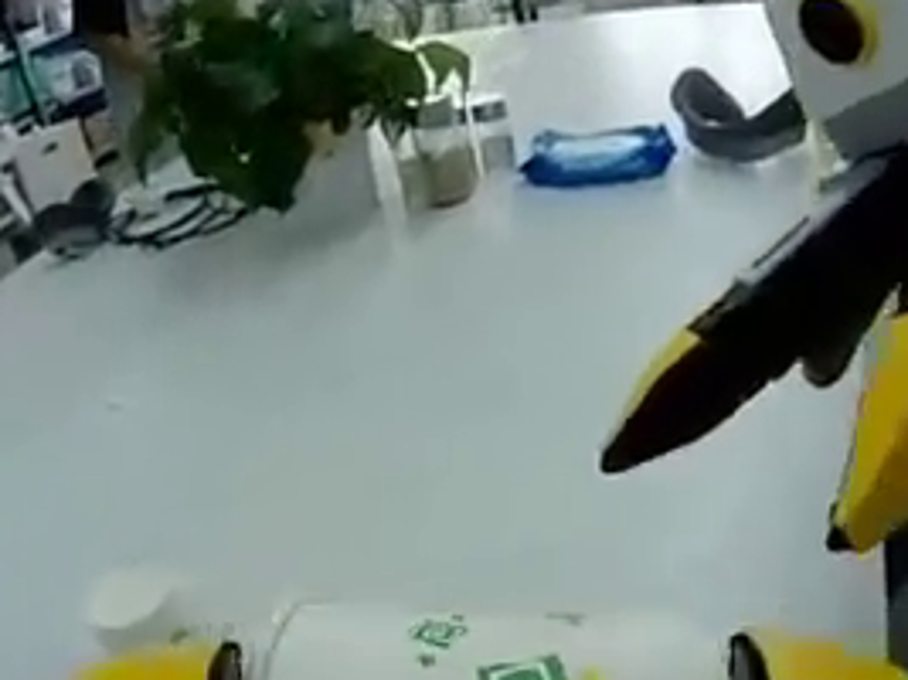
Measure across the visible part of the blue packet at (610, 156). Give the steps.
Physical size ~ 17.3 cm
Edge pixels: (524, 160), (674, 154)
Apparent size = sqrt((674 - 524)**2 + (160 - 154)**2) = 150 px
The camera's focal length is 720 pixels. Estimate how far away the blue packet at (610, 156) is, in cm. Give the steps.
Depth = focal length * physical size / apparent size = 720 * 17.3 / 150 = 83.0 cm
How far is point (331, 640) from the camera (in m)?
0.109
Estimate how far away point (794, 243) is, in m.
0.214
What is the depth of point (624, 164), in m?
0.787
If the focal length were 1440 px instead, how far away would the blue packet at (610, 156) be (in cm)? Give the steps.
Depth = focal length * physical size / apparent size = 1440 * 17.3 / 150 = 166.1 cm
